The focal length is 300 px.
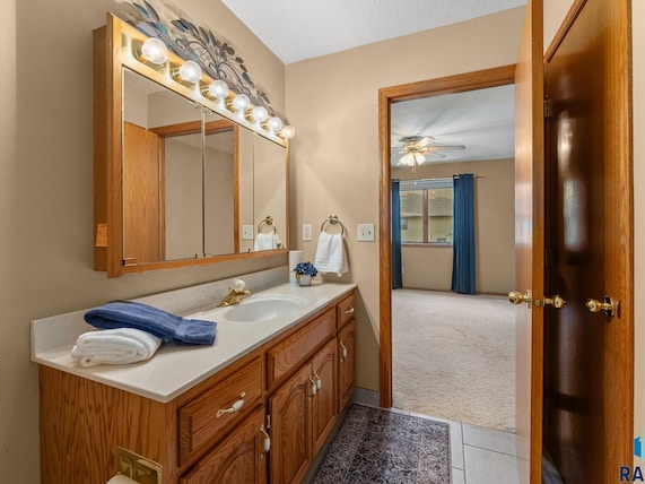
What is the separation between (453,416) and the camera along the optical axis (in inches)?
78.1

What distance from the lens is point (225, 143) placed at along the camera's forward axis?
1610mm

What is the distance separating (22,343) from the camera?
85cm

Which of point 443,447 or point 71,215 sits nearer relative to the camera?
point 71,215

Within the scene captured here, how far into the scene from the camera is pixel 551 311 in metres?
1.57

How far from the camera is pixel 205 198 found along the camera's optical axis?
1497mm

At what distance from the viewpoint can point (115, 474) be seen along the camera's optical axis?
2.51 ft

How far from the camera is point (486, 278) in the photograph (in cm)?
557

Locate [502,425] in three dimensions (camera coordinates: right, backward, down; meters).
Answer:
(1.09, -1.91, 1.12)

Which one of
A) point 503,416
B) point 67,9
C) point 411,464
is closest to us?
point 67,9

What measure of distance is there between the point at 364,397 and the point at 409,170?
4.67 m

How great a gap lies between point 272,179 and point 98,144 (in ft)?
3.67

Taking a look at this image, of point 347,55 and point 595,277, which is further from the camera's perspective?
point 347,55

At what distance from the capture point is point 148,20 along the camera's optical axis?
1210 mm

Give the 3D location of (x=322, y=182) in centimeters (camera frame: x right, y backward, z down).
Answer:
(-1, -218, -43)

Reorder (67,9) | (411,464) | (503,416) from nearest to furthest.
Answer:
(67,9) → (411,464) → (503,416)

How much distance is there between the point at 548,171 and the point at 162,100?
181cm

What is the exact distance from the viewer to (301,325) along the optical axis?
1.30 meters

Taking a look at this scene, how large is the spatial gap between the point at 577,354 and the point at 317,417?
45.1 inches

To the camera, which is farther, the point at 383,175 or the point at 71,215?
the point at 383,175

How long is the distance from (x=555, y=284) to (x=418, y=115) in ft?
8.02

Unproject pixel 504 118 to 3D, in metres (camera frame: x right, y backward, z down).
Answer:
(2.04, -3.52, -1.39)

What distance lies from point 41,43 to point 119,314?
0.86 meters
